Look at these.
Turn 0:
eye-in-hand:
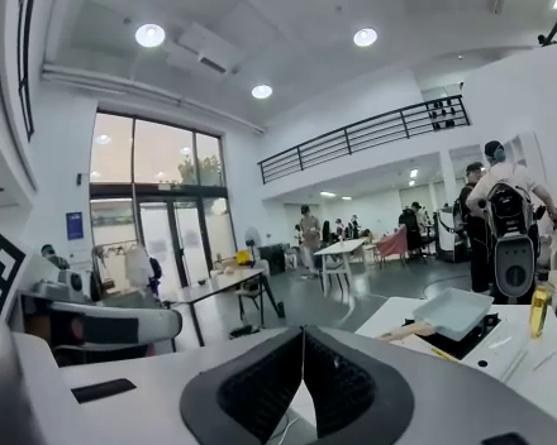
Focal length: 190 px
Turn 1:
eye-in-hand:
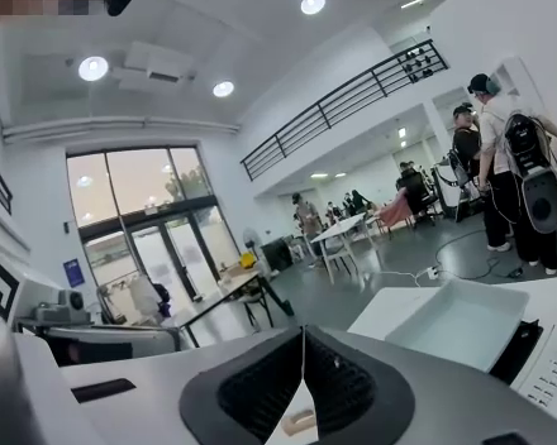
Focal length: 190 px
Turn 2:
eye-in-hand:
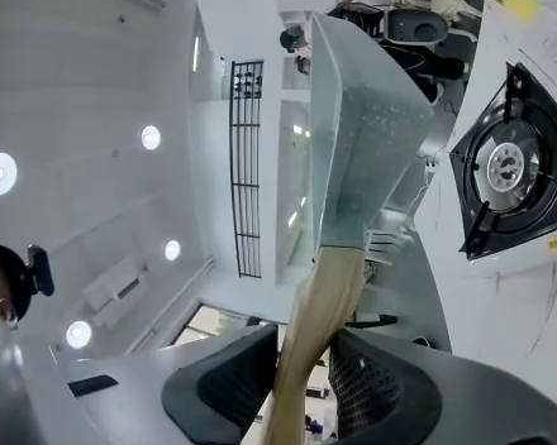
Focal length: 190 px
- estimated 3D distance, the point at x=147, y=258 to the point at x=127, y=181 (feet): 6.4
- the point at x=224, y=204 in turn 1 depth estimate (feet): 17.3
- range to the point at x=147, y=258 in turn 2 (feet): 14.7
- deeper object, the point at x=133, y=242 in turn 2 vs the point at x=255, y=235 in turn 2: point at x=255, y=235 in turn 2
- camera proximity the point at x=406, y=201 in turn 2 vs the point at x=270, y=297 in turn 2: point at x=406, y=201 in turn 2
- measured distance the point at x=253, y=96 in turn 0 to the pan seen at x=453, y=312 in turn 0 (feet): 20.3
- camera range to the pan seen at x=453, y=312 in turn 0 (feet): 1.4
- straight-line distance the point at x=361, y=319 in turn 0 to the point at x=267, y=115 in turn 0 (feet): 20.1
